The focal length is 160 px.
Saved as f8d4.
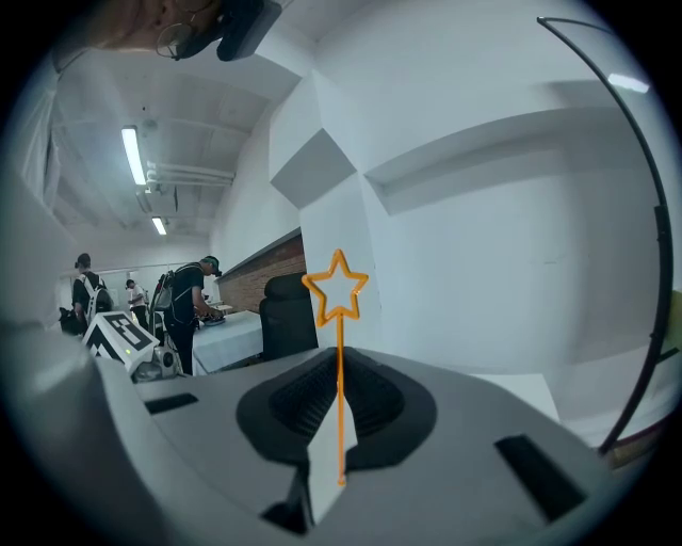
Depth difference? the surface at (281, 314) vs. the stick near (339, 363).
It's 895 mm farther away.
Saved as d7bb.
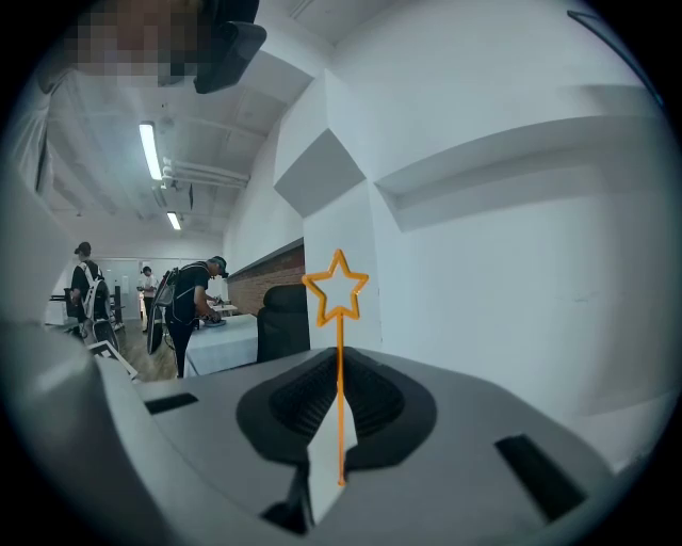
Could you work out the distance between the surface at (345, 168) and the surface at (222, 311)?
Roughly 3101 mm.
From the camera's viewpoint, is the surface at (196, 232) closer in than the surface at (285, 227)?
no
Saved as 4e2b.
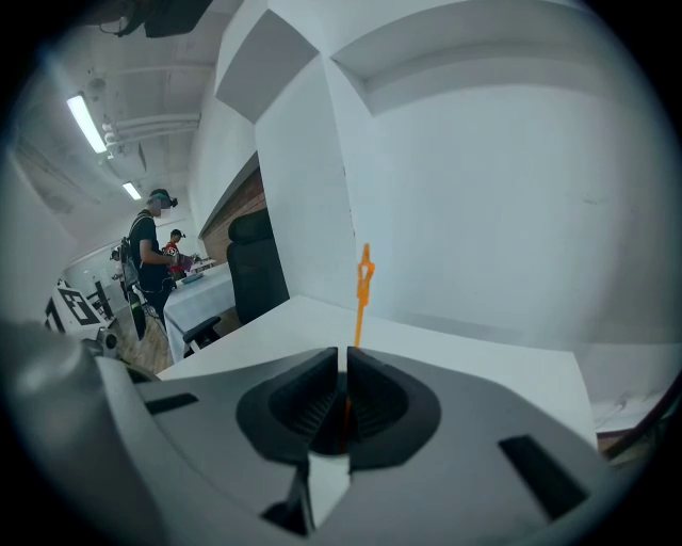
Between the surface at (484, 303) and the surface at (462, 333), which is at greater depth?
the surface at (462, 333)
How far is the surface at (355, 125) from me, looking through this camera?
322 mm or so.
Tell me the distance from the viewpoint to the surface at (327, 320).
Around 430 mm.
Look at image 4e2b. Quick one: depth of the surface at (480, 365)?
That's 202 mm.
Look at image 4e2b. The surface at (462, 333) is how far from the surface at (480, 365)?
Best guess: 272 mm.
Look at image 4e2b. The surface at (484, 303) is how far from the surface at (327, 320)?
448 mm
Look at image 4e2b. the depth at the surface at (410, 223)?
I'd say 435 mm.
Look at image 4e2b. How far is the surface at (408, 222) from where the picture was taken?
That's 438 mm.
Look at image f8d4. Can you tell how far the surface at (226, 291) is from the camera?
It's 3229 mm away.
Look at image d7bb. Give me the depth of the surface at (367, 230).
The depth is 480 mm.
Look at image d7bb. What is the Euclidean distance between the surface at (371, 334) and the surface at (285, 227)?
About 872 mm, straight-line.
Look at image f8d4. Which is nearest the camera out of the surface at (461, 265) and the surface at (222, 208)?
The surface at (461, 265), I think.
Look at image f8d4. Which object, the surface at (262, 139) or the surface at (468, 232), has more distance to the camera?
It would be the surface at (262, 139).
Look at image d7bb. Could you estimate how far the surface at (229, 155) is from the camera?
Depth: 1751 mm.
